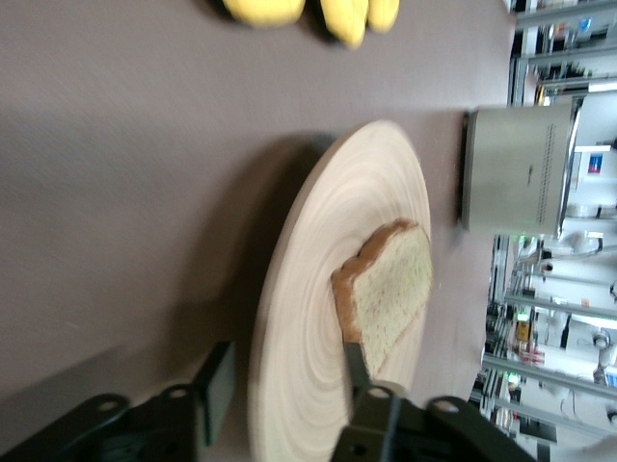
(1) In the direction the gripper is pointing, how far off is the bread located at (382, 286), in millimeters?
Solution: About 135 mm along the axis.
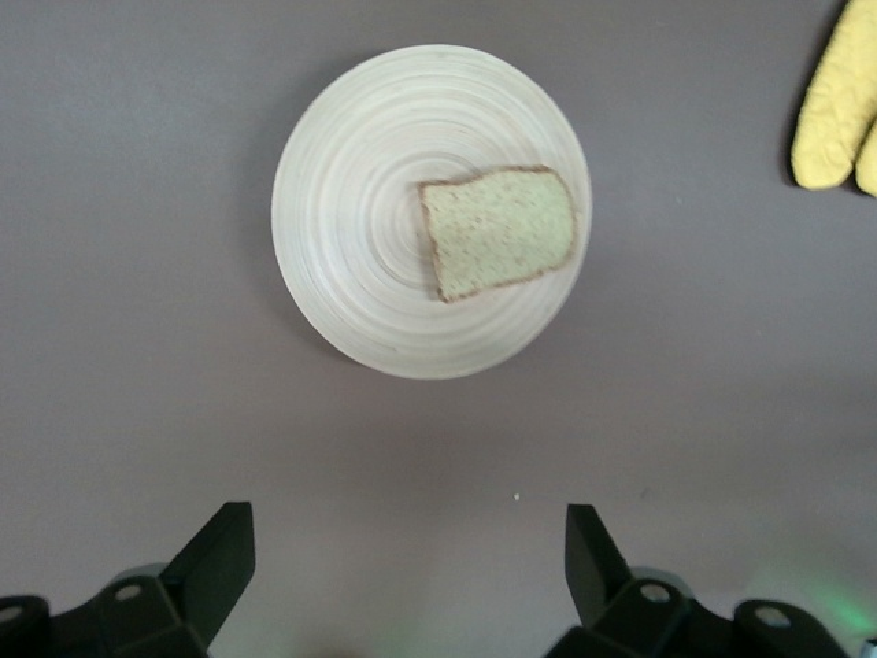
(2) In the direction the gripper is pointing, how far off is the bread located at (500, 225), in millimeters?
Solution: About 359 mm along the axis.
